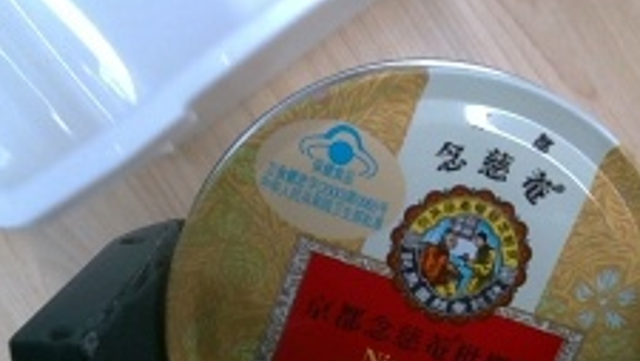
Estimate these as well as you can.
**Report the depth value at pixel (129, 228). Use centimeters. Answer in JSON.**
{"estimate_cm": 25.0}

**Report the depth value at pixel (430, 322). Use centimeters. Answer in JSON.**
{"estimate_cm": 7.8}

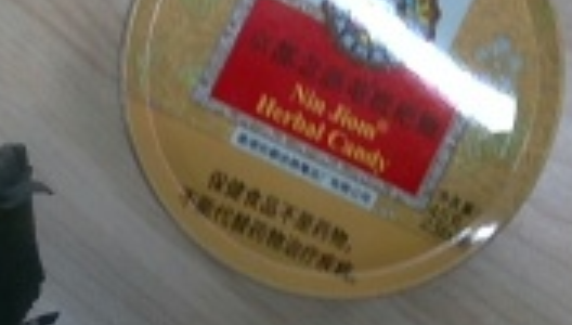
**Report the depth value at pixel (177, 79). Use centimeters. Answer in JSON.**
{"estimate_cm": 10.5}

**Report the depth value at pixel (300, 151). Use centimeters. Answer in JSON.**
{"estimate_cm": 10.9}

